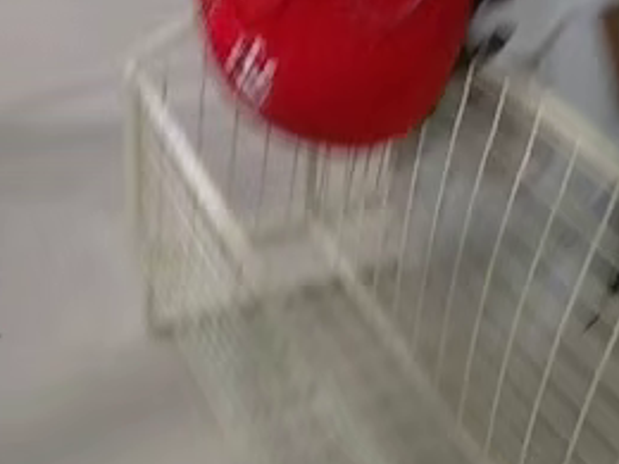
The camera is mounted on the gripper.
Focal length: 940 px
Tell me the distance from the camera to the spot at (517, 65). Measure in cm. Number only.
21.4
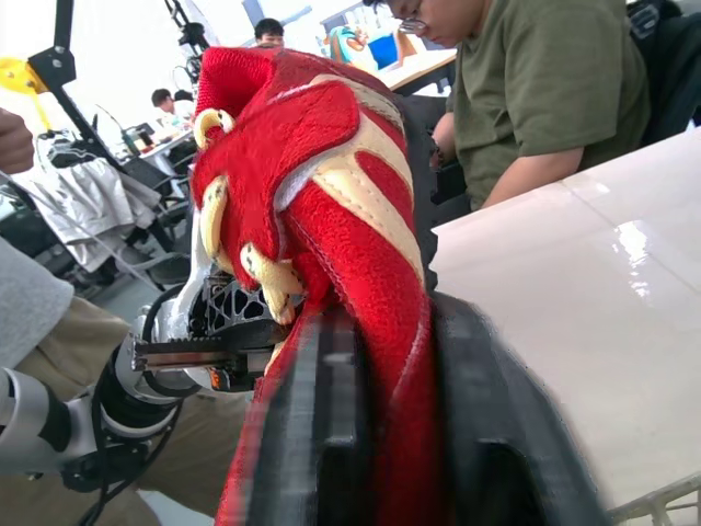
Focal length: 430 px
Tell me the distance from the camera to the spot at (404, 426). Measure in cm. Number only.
6.2
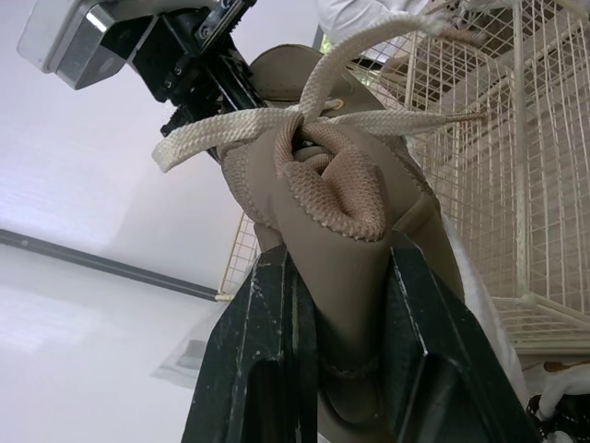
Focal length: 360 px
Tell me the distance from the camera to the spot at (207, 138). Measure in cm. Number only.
12.3
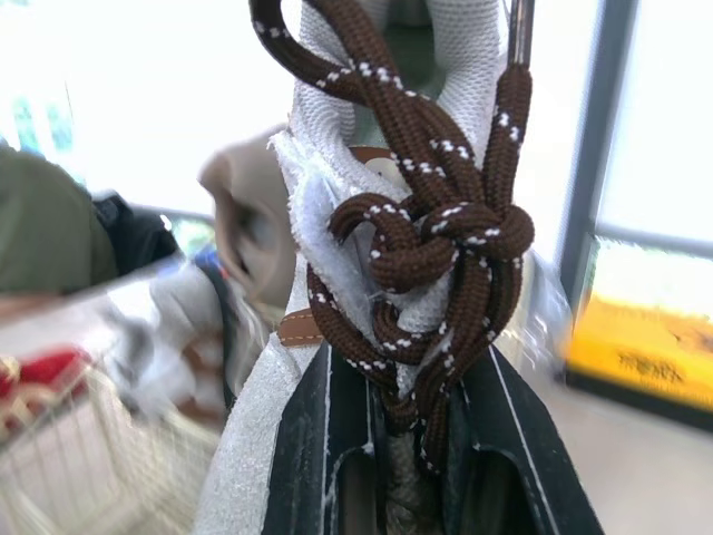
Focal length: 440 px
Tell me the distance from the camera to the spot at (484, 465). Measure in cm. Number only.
6.0
